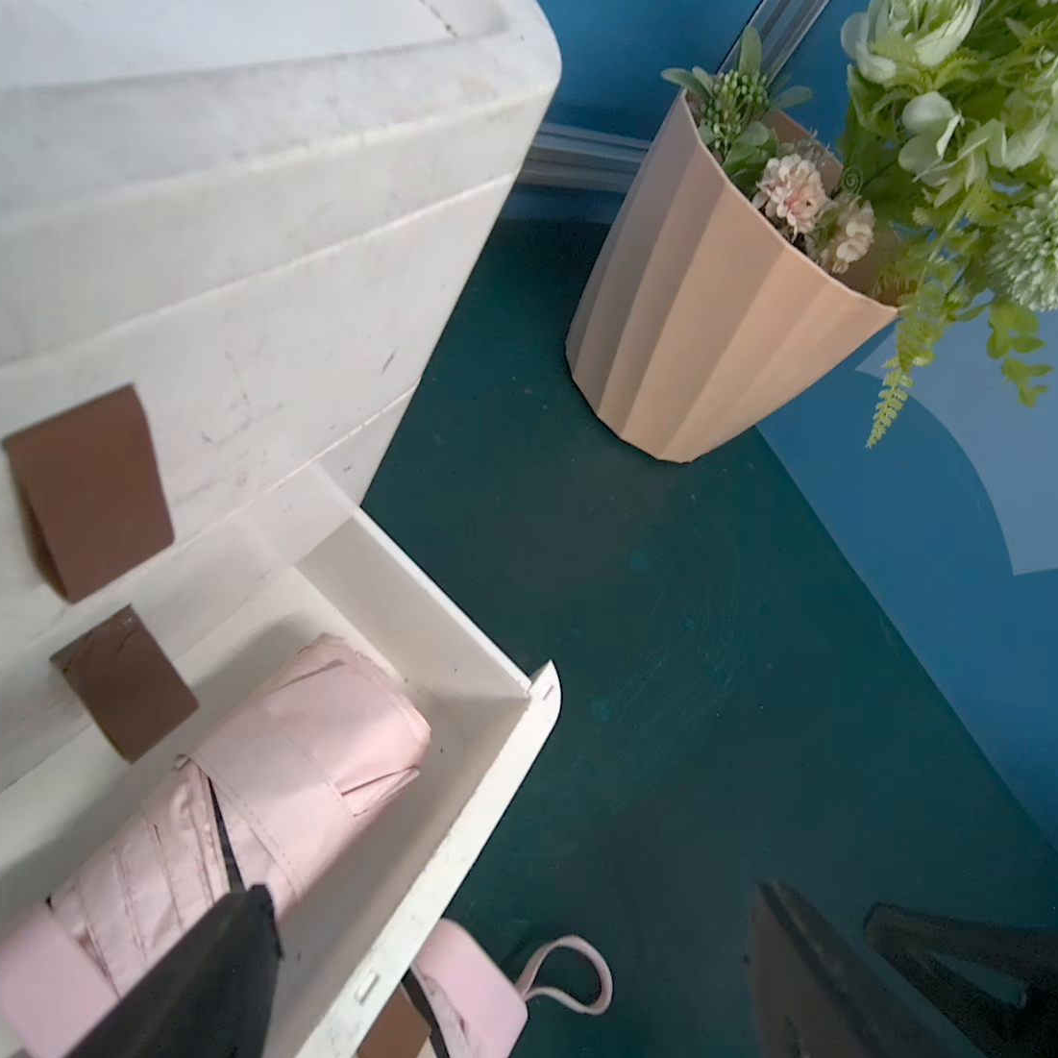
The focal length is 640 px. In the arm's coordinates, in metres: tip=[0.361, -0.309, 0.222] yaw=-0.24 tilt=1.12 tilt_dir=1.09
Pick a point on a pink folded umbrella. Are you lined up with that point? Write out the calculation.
Pink folded umbrella: pixel (292, 776)
Going straight down, the gripper lands at: (276, 953)
Error right in the picture ≈ -0.014 m, after correcting for the viewing angle (in raw pixels, the point is right of the landing spot)
Error up in the picture ≈ 0.046 m
Picture right, in the arm's axes = (cos(yaw), sin(yaw)) = (cos(-0.24), sin(-0.24)) = (0.971, -0.238)
Picture up, in the arm's axes = (-sin(yaw), cos(yaw)) = (0.238, 0.971)
Move = error right × picture right + error up × picture up = -0.014 × (0.971, -0.238) + 0.046 × (0.238, 0.971) = (-0.003, 0.048) m
New position = tip + move = (0.361, -0.309) + (-0.003, 0.048) = (0.358, -0.261) m
Length of the move = √((-0.003)² + 0.048²) = 0.048 m
Lined up (within 0.02 m)? 0.048 ≥ 0.02, so no
